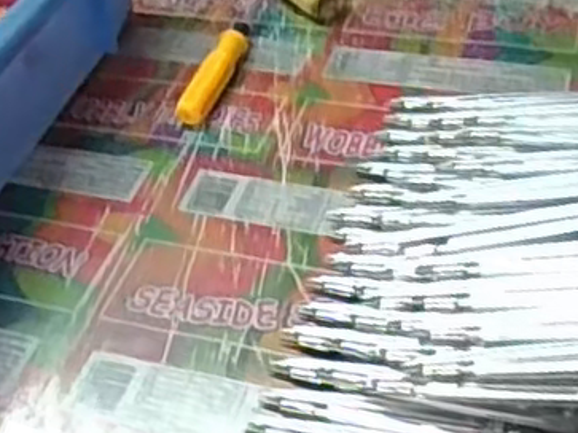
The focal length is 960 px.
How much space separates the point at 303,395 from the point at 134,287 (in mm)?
95

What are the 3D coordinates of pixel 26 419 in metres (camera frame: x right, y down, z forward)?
(-0.098, 0.076, 0.362)

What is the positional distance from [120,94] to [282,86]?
3.40 inches

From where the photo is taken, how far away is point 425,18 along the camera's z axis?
21.37 inches

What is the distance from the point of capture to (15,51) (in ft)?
1.404

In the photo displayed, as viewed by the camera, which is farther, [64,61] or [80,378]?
[64,61]

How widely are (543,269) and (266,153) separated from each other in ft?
0.523

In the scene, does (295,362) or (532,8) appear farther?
(532,8)

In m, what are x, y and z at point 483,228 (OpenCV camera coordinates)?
(0.077, 0.005, 0.382)

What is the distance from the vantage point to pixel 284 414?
352 millimetres

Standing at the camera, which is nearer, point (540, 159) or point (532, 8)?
point (540, 159)

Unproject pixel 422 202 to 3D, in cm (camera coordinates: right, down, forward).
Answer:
(5.7, -0.6, 41.0)

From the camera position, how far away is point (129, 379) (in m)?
0.373

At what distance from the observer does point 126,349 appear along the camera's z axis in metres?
0.383

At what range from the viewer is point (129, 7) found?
1.853 ft

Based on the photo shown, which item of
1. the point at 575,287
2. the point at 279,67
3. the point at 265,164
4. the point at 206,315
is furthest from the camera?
the point at 279,67

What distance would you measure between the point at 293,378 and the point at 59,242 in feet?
0.443

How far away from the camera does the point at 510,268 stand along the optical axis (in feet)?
1.194

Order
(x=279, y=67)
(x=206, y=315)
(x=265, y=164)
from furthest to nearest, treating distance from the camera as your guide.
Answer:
(x=279, y=67) > (x=265, y=164) > (x=206, y=315)

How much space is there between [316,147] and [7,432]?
0.197m

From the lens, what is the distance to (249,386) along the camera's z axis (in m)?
0.366

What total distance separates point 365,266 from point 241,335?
5.8 cm

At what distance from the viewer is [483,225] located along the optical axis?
383 mm
